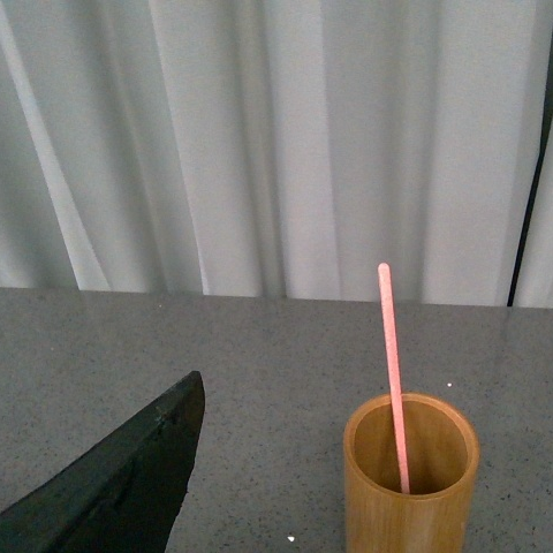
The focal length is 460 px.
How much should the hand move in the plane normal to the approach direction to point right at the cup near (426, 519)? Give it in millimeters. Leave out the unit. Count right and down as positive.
[+37, +170]

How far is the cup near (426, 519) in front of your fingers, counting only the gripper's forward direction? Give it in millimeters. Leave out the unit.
77

